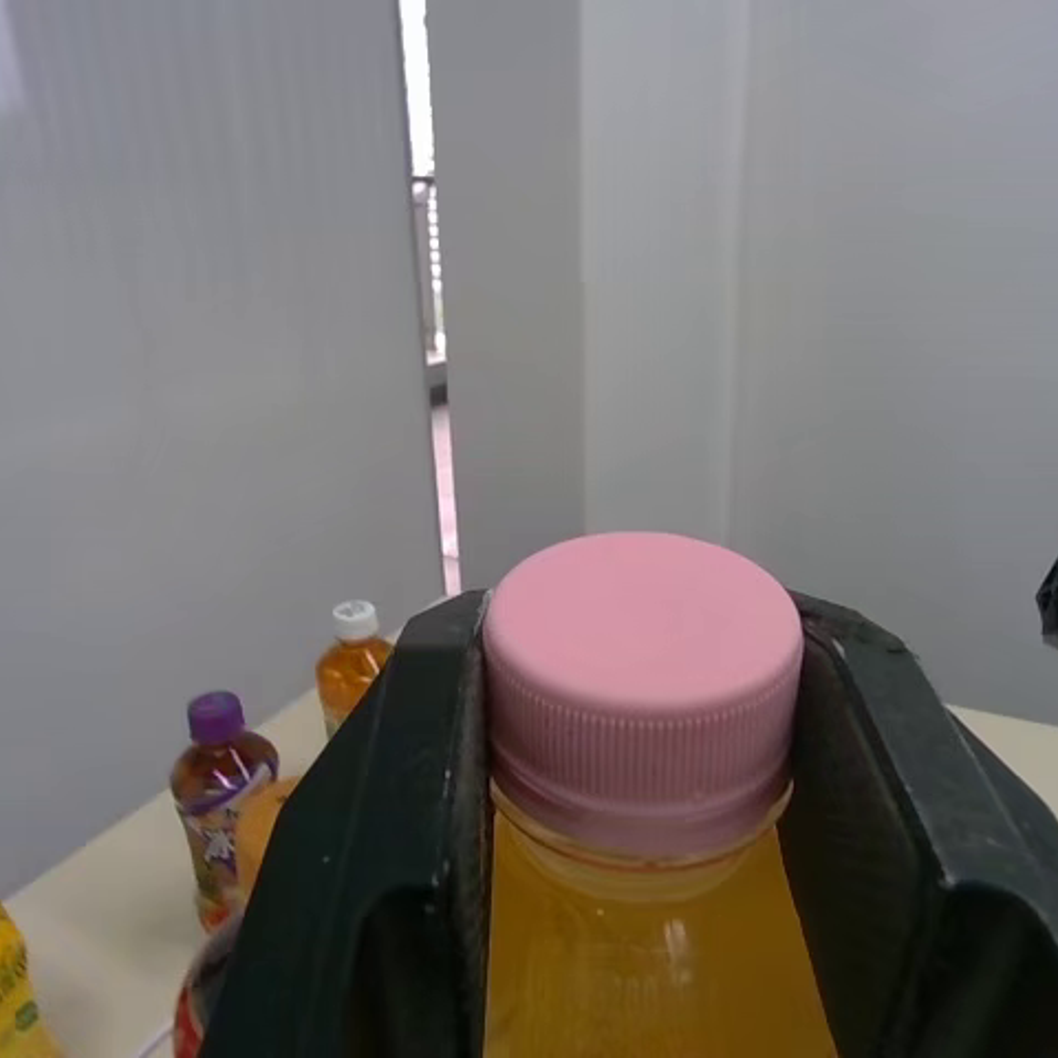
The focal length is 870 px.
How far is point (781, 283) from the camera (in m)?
0.955
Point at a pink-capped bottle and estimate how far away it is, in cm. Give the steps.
Position in the image: (644, 651)
Opposite edges: (495, 796), (786, 795)
Apparent span = √((786 - 495)² + (796 - 795)²) = 291 px
Physical span ≈ 2.7 cm
Depth = focal length × physical span / apparent span = 870 × 2.7 / 291 = 8.1 cm
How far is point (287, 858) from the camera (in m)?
0.061
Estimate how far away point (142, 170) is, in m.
0.681
